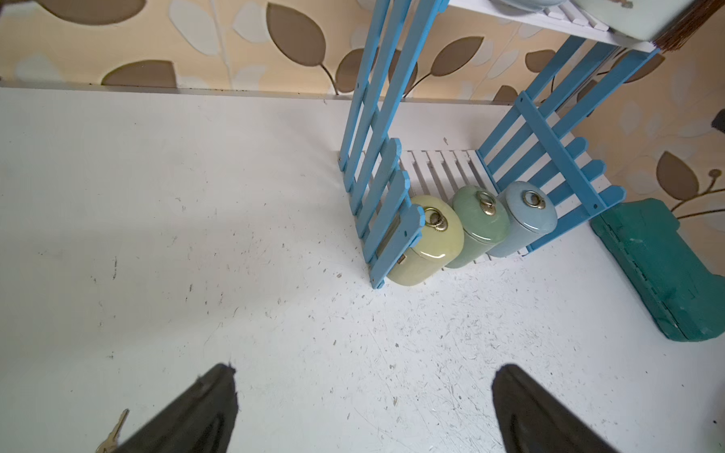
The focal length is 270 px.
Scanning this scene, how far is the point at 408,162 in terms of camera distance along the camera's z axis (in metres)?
0.474

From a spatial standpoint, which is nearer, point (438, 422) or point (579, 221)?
point (438, 422)

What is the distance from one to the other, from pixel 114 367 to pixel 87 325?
0.158 feet

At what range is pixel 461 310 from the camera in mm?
379

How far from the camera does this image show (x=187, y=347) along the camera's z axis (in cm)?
27.6

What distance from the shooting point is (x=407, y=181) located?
0.783ft

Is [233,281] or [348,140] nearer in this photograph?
[233,281]

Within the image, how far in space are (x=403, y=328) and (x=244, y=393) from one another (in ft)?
0.618

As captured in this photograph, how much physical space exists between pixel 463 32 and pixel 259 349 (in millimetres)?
622

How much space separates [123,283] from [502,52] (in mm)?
773

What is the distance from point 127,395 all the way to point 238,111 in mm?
366

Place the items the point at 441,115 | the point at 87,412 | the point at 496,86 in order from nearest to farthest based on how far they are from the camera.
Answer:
the point at 87,412, the point at 441,115, the point at 496,86

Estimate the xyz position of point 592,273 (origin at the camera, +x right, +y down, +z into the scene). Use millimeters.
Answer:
(422, 81, 487)

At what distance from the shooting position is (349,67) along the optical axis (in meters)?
0.512

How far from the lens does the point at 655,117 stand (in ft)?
2.035

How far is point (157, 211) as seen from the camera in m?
0.330

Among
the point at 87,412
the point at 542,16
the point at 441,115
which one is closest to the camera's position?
the point at 542,16

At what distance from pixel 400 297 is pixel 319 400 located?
14.8cm

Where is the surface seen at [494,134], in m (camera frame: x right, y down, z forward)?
(0.244, -0.158, 0.490)

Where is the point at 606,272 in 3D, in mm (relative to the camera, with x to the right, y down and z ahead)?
(459, 81, 499)

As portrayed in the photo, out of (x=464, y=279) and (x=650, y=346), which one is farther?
(x=650, y=346)

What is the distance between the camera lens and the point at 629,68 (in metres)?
0.308

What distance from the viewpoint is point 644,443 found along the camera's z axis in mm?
363
